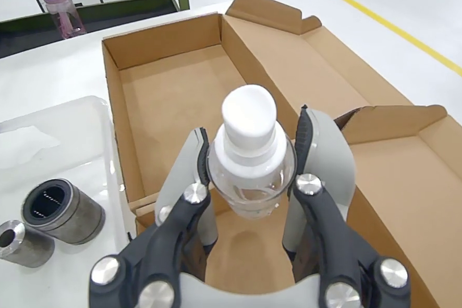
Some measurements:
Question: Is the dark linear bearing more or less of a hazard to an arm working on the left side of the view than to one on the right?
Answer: more

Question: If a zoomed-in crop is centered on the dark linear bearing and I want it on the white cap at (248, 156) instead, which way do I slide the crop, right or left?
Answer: right

